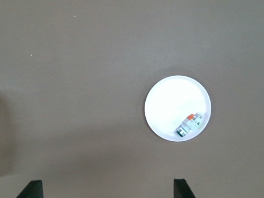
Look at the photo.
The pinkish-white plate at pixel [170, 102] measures 18.7 centimetres across.
